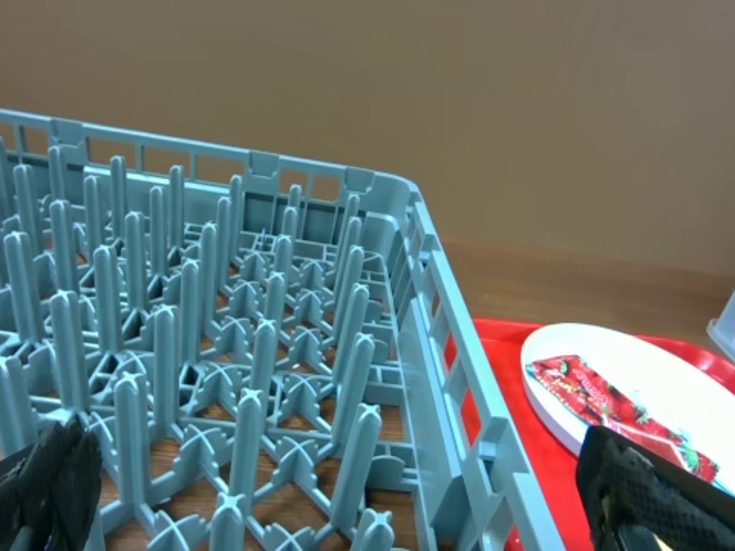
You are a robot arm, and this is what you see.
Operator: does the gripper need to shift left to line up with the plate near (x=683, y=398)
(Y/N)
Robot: N.
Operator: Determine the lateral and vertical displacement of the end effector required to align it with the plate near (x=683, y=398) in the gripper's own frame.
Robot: Right 284 mm, down 196 mm.
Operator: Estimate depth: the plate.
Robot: 406 mm.
